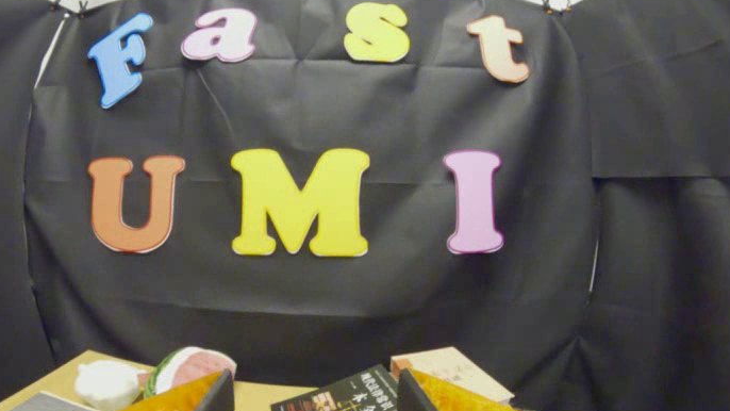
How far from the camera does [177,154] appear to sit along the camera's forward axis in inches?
33.62

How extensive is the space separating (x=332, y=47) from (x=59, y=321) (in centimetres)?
138.2

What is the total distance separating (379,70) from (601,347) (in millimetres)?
1131

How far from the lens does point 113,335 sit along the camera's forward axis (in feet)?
2.518

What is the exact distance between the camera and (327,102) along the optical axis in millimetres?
889

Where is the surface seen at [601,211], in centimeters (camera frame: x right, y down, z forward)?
(73.8, 1.0, 87.4)

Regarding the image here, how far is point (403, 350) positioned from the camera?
84.6 centimetres

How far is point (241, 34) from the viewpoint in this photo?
89.1 cm

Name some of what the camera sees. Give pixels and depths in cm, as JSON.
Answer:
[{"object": "dark book", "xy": [333, 409], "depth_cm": 52.5}, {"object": "pale book", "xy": [452, 368], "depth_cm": 60.6}]

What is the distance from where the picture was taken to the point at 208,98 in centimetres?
86.9

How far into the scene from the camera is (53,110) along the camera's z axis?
2.570ft

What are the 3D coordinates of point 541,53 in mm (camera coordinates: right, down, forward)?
(601, -580, 923)

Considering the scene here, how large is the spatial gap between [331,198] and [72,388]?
0.915 m

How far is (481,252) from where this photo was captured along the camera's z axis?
0.883 m

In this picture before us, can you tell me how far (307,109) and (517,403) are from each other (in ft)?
4.012
